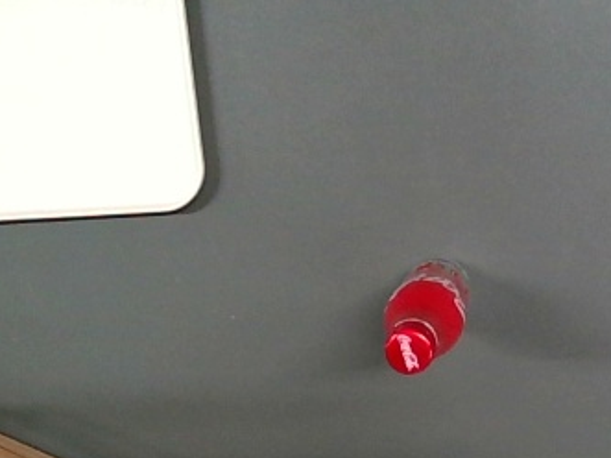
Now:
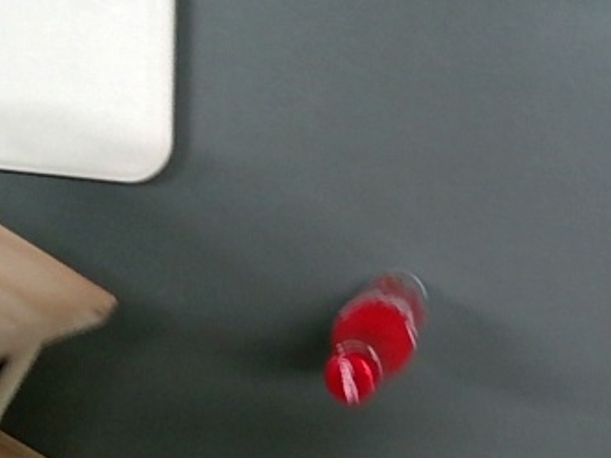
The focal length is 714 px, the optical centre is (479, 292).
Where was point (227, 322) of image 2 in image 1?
[280, 332]
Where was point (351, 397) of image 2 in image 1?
[413, 370]
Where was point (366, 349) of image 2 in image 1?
[420, 325]
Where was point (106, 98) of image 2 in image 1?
[136, 135]
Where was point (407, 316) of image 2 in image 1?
[453, 292]
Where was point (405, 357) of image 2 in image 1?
[456, 330]
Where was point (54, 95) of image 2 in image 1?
[88, 140]
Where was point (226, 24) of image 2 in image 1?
[238, 46]
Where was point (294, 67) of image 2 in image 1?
[309, 76]
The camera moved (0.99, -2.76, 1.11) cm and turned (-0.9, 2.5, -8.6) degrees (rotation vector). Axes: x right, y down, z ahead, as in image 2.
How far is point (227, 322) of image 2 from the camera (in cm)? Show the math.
In image 1: (280, 332)
Lens distortion: small
Corrected for the turn = (280, 332) rotated by (0.9, -2.5, 8.6) degrees = (243, 288)
Parallax in y = 288 - 322 = -34 px
Pixels from centre = 288 - 292 = -4 px
Depth = (focal length * move down - pixels from centre * move ahead) / parallax = (714 * (-2.76) - (-4) * 1.11) / (-34) = (-1970.64 - (-4.44)) / (-34) = -1966.2 / (-34) = 57.8 cm
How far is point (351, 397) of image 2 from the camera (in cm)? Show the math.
In image 1: (413, 370)
Lens distortion: small
Corrected for the turn = (413, 370) rotated by (0.9, -2.5, 8.6) degrees = (372, 346)
Parallax in y = 346 - 397 = -51 px
Pixels from centre = 346 - 292 = 54 px
Depth = (focal length * move down - pixels from centre * move ahead) / parallax = (714 * (-2.76) - 54 * 1.11) / (-51) = (-1970.64 - 59.94) / (-51) = -2030.58 / (-51) = 39.8 cm
